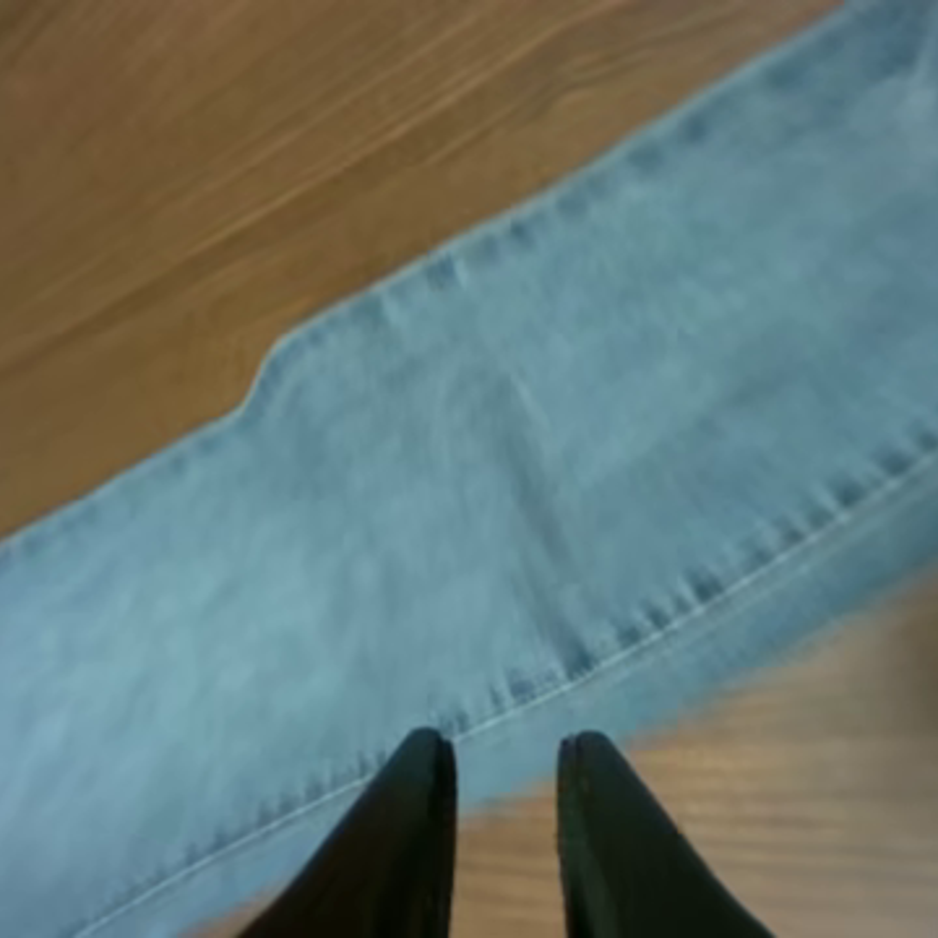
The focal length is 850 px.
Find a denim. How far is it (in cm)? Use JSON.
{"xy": [611, 446], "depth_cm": 25.3}
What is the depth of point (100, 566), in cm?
37.7
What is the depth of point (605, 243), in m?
0.253
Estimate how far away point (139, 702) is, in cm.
36.4
